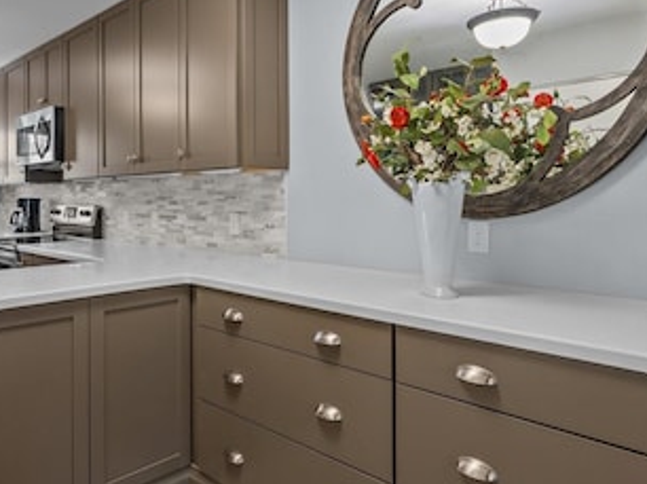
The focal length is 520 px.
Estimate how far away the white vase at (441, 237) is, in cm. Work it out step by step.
Edge pixels: (438, 182), (438, 297)
Physical size ≈ 37.0 cm
Size in pixels = 297 - 182 = 115 px
Depth = focal length × physical size / size in pixels = 520 × 37.0 / 115 = 167.3 cm
